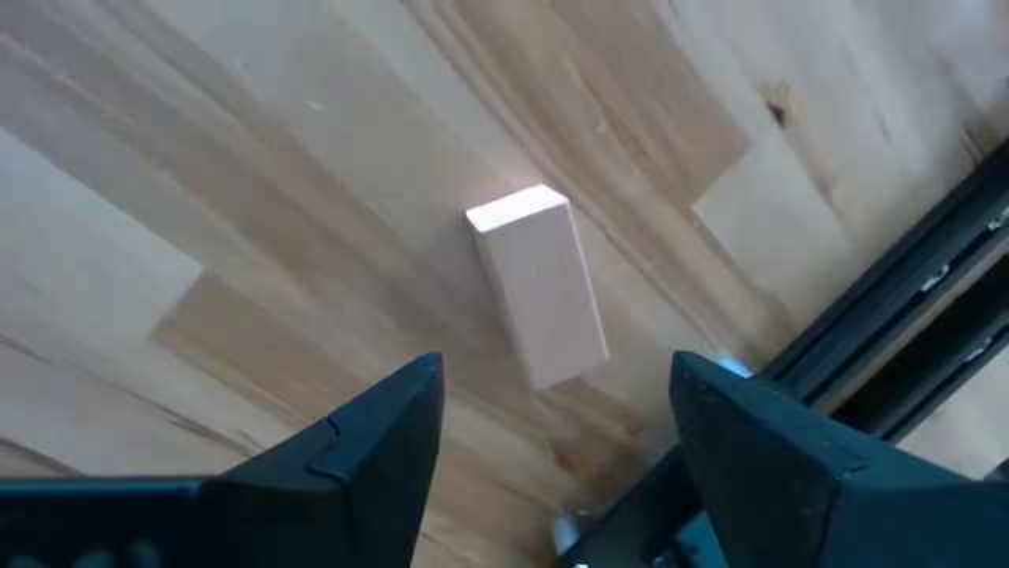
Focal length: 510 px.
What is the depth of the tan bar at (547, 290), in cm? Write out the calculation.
Real size ≈ 7.6 cm
Edges: (512, 194), (578, 374)
Size in pixels = √((578 − 512)² + (374 − 194)²) = 192 px
Depth = focal length × real size / size in pixels = 510 × 7.6 / 192 = 20.2 cm
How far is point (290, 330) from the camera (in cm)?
17.9
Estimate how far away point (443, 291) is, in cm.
18.7
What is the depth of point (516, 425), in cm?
21.5
